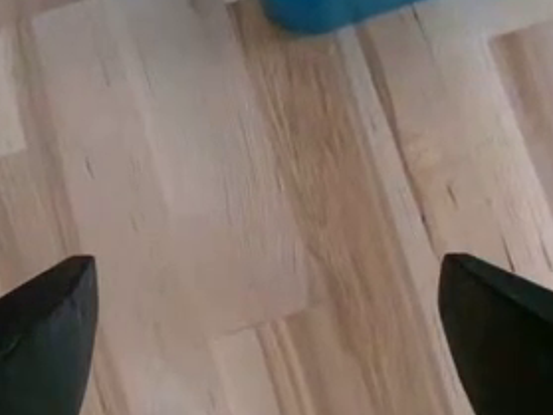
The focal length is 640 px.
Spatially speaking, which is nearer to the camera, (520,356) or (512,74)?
(520,356)

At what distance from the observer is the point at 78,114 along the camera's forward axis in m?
0.239

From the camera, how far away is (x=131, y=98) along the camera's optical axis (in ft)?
0.789

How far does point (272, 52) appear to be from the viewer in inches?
9.65

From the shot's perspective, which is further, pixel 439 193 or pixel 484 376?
pixel 439 193

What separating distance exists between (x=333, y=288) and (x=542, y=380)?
0.518 feet

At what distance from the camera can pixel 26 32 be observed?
0.784 ft

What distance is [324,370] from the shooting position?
0.785 feet

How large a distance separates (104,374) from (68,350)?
15.4 cm

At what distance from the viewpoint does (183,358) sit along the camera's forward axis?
0.775 ft

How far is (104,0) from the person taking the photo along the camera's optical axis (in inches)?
9.52

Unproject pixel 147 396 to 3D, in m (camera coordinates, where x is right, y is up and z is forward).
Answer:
(-0.047, -0.068, 0.234)

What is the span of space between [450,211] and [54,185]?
0.148 meters

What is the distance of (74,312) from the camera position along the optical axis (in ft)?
0.300

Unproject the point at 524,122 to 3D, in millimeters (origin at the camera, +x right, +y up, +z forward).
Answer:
(93, 32, 250)

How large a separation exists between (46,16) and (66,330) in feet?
0.613

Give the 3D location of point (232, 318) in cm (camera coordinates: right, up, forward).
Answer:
(-1.7, -4.0, 23.8)

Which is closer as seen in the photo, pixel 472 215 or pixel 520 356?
pixel 520 356

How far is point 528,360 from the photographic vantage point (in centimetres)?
8.7

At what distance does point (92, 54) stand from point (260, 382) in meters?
0.138

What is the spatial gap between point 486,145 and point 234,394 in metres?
0.131
